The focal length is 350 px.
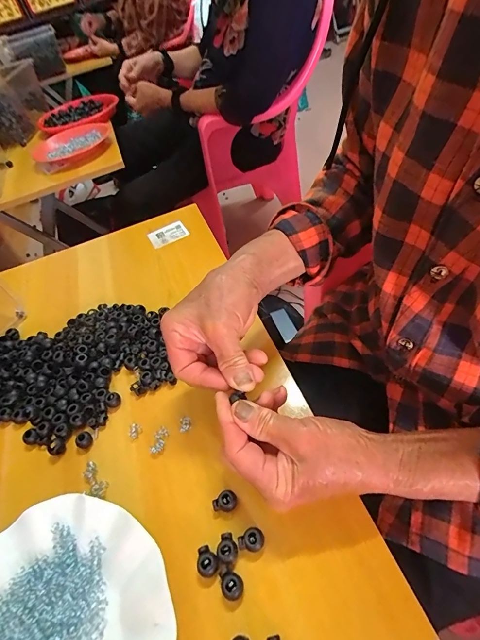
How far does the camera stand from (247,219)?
1.457 metres

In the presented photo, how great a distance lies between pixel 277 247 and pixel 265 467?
19.5 centimetres

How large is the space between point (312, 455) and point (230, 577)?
10.7 centimetres

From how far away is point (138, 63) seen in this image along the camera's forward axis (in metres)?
0.895

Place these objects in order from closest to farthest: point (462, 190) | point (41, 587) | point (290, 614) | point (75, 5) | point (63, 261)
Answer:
point (462, 190) → point (290, 614) → point (41, 587) → point (63, 261) → point (75, 5)

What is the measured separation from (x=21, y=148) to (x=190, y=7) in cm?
115.8

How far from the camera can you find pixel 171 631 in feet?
0.726

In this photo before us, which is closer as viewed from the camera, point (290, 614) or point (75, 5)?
point (290, 614)

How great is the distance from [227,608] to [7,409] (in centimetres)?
29.4

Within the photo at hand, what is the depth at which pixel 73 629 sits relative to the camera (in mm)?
242

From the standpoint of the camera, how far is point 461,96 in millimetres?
194

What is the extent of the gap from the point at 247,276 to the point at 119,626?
0.273 m

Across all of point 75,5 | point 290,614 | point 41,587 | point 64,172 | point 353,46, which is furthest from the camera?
point 75,5

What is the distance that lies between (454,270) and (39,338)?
45.0cm

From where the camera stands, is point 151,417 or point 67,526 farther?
point 151,417

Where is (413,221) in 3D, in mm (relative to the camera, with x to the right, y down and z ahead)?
(129, -73, 258)

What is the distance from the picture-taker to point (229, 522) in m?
0.276

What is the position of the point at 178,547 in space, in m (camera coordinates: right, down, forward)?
(-0.048, 0.176, 0.269)

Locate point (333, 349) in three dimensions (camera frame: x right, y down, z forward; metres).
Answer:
(0.116, 0.037, 0.430)

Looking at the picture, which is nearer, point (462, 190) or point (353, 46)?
point (462, 190)

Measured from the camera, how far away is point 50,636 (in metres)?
0.239

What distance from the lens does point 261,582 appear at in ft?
0.812

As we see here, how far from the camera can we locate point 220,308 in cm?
28.0
